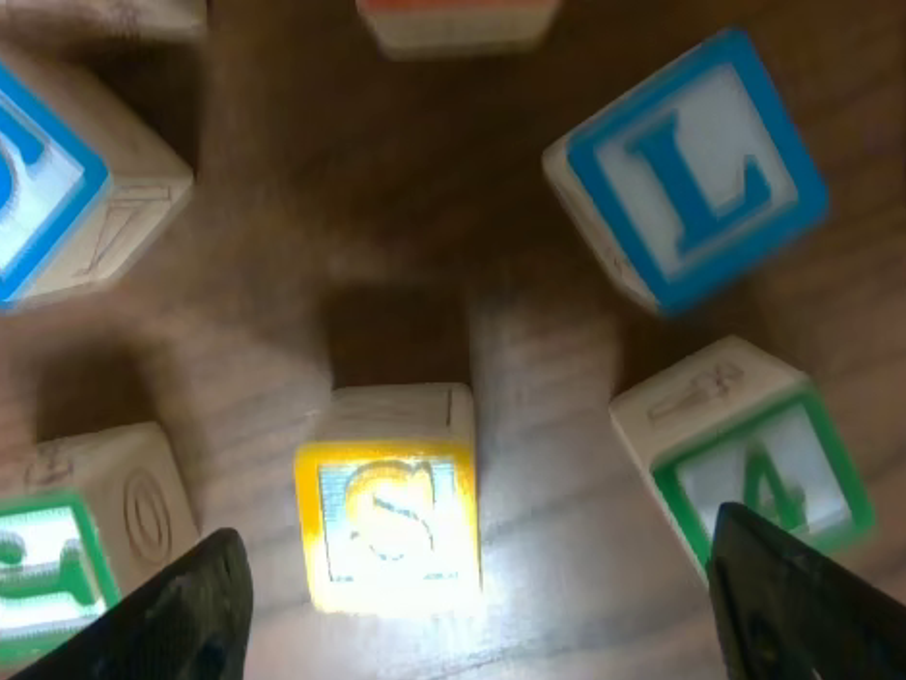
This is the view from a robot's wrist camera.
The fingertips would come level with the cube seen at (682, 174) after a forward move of 0.9in.
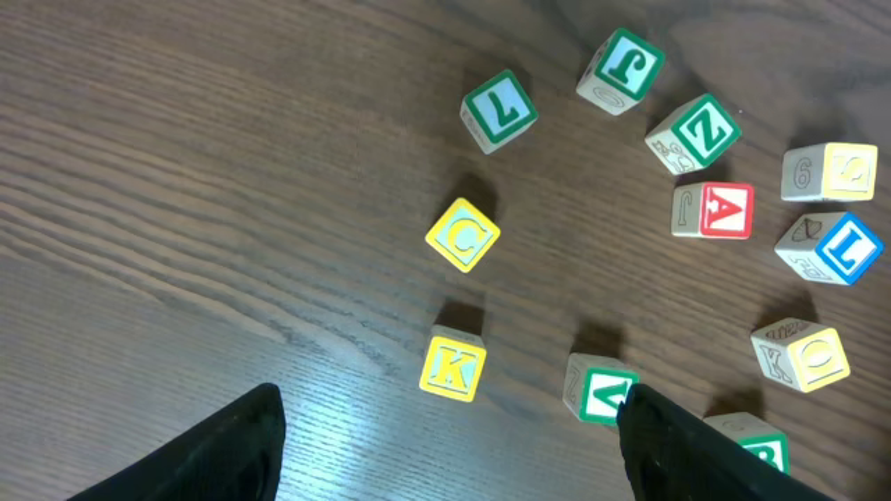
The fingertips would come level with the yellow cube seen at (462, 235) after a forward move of 5.8in.
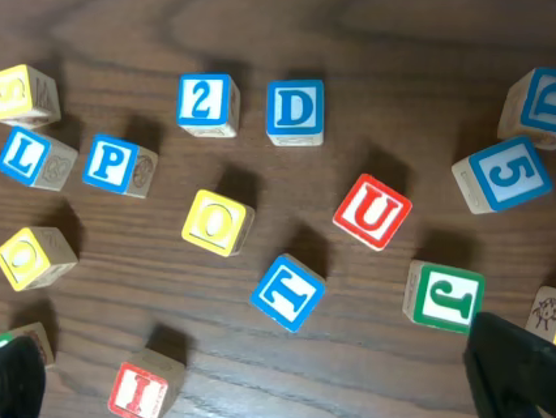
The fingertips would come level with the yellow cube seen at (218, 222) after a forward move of 5.4in.
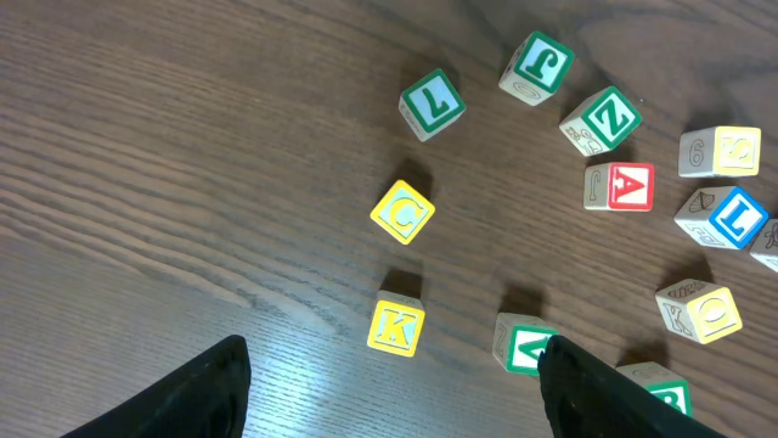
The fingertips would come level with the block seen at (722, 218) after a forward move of 6.1in.
